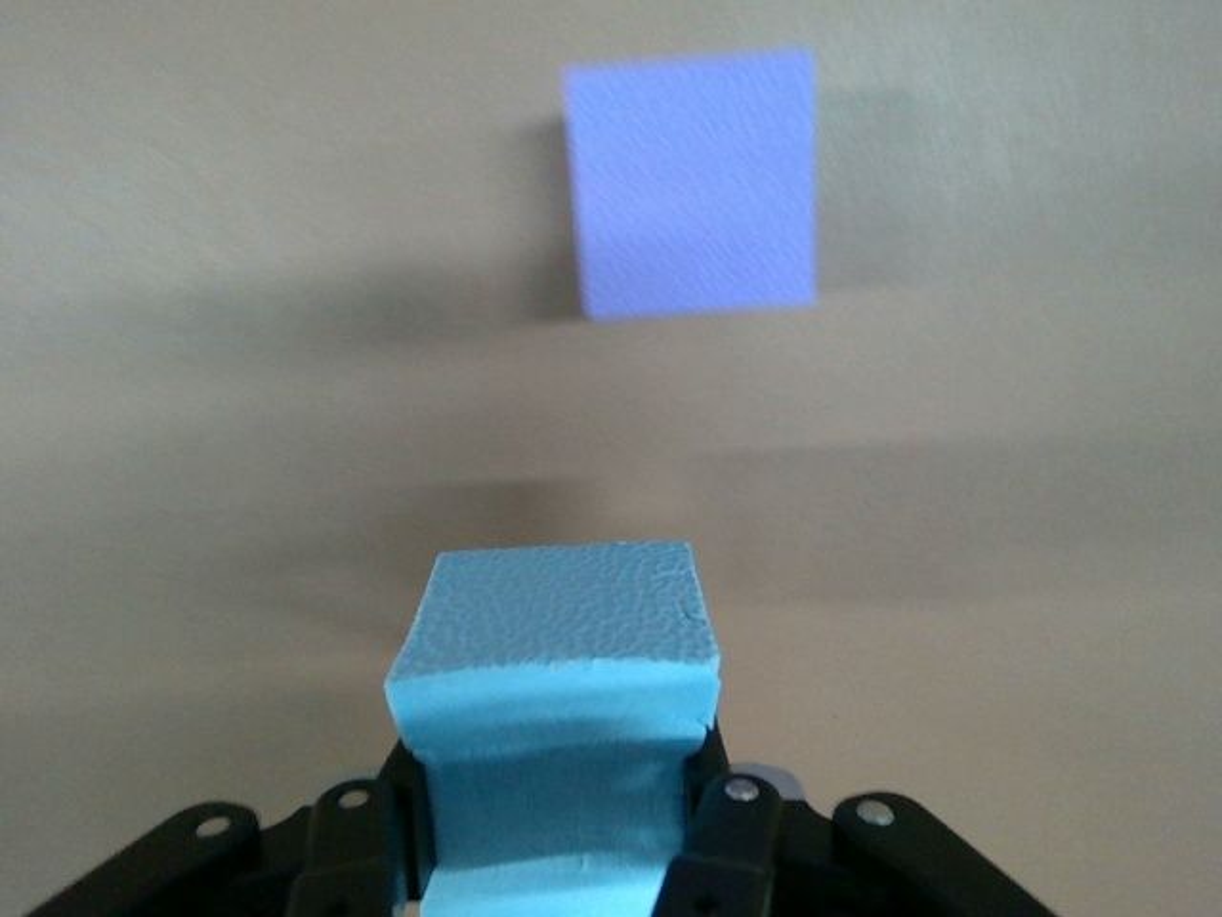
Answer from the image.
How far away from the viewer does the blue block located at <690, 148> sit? 171 millimeters
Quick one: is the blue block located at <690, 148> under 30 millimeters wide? No
